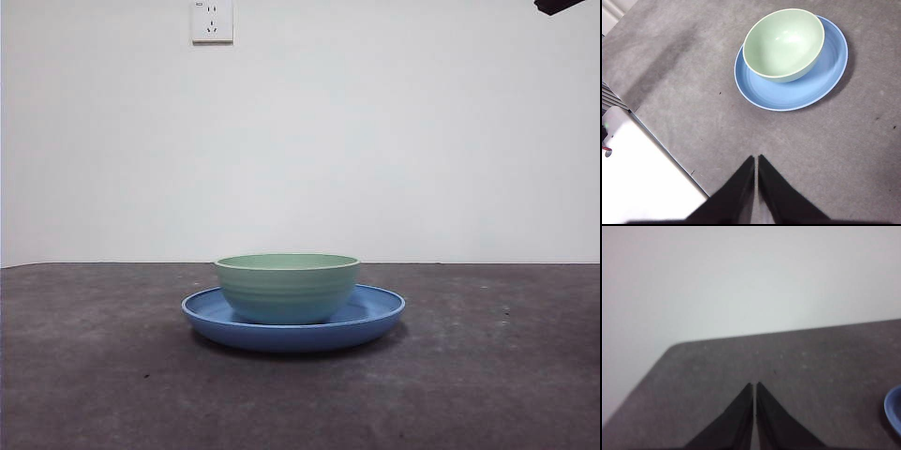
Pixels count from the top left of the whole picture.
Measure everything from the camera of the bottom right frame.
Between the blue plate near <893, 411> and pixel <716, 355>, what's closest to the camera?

blue plate near <893, 411>

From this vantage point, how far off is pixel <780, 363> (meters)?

0.556

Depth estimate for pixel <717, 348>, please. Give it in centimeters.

68.8

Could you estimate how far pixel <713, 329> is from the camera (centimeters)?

74.6

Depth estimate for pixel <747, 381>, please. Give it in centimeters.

49.5

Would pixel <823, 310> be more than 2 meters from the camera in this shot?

no

